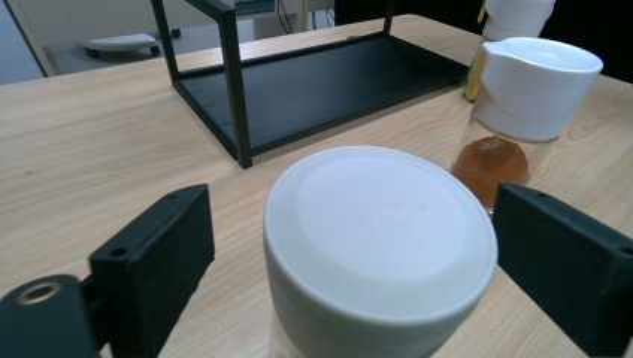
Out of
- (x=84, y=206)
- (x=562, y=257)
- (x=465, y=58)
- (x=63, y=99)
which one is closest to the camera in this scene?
(x=562, y=257)

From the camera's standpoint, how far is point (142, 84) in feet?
1.54

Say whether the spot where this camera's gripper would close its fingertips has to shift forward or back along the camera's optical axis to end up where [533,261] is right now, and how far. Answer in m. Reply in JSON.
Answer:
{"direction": "back", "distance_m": 0.031}

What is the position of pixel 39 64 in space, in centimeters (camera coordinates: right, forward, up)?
(-107.5, 125.0, 44.6)

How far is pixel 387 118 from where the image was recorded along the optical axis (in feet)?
1.42

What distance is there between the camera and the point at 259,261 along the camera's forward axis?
25.5 cm

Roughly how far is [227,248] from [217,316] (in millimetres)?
57

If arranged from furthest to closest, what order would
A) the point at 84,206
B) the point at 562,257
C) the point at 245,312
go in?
the point at 84,206, the point at 245,312, the point at 562,257

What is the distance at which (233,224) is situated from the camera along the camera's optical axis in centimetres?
28.2

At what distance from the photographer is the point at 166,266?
0.07m

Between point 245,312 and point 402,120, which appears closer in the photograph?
point 245,312

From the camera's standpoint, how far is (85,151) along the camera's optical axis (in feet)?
1.14

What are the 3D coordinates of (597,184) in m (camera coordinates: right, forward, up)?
(0.308, 0.352, -0.005)

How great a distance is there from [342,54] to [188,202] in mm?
546

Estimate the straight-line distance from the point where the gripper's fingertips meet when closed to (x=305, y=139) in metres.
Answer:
0.28

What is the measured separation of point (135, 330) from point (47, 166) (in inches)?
14.04

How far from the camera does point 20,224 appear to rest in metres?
0.27

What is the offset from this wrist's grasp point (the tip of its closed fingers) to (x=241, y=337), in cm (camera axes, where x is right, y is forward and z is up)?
(-5.9, 9.7, -9.6)

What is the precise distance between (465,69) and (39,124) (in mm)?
620

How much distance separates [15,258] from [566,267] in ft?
1.10

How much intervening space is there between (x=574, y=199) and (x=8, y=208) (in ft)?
1.76

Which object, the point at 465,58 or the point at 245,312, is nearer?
the point at 245,312

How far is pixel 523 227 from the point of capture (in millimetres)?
85

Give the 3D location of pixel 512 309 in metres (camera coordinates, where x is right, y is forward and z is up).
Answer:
(0.143, 0.234, -0.095)

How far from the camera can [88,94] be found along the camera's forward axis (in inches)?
17.31

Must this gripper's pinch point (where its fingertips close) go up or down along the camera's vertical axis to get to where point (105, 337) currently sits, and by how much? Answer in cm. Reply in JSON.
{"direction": "down", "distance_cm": 2.2}

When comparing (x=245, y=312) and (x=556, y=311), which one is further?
(x=245, y=312)
